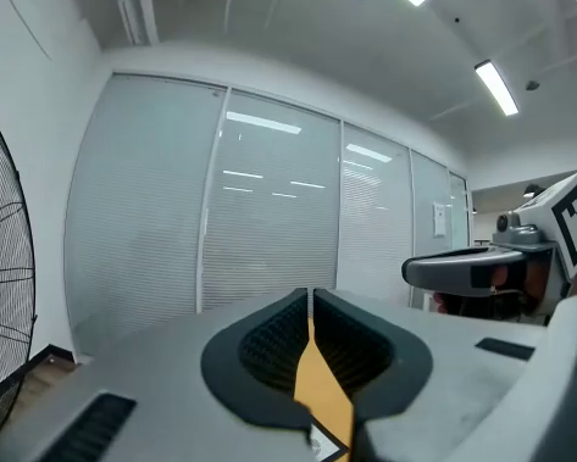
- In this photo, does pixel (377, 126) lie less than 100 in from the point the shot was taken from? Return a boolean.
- True
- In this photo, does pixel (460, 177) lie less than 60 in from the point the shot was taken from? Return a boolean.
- False
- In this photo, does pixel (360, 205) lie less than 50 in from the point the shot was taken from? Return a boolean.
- False
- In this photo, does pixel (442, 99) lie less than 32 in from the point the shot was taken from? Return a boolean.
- False
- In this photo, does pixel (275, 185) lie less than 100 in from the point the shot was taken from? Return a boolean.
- True
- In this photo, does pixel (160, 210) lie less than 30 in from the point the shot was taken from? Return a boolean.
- False
